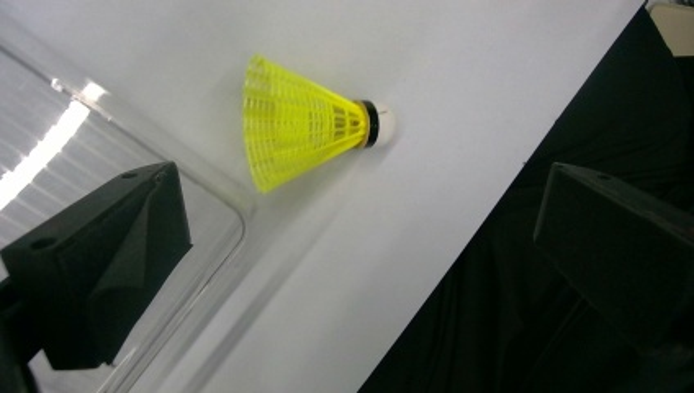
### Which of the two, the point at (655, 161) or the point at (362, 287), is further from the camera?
The point at (655, 161).

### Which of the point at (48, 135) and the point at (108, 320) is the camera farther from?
The point at (48, 135).

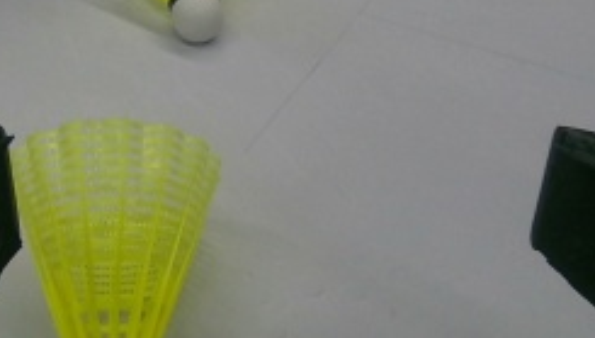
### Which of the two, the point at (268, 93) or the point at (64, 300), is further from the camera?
The point at (268, 93).

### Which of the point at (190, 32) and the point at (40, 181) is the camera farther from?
The point at (190, 32).

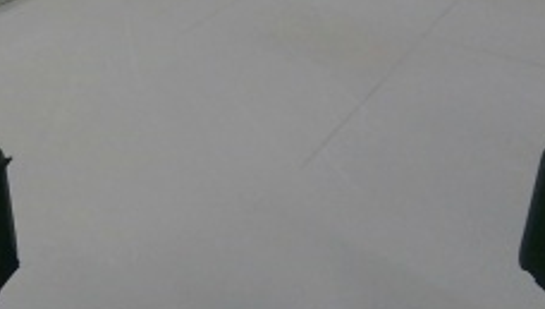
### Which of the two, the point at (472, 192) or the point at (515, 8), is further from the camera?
The point at (515, 8).

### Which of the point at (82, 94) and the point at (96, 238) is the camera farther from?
The point at (82, 94).

